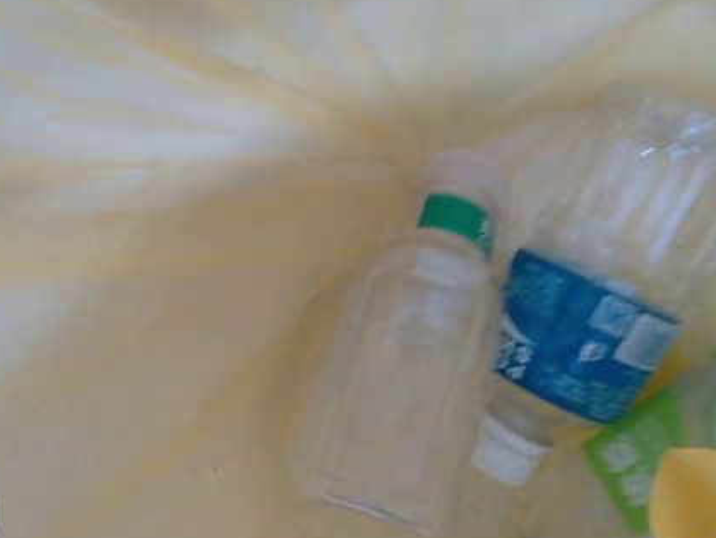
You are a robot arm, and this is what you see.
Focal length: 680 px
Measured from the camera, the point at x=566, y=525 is 292 mm away.
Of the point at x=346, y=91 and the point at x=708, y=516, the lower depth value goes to the point at x=708, y=516.
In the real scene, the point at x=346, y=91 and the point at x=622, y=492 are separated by 210 mm, point to point.
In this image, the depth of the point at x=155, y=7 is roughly 318 mm.
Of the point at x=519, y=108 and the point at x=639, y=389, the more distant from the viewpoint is the point at x=519, y=108.
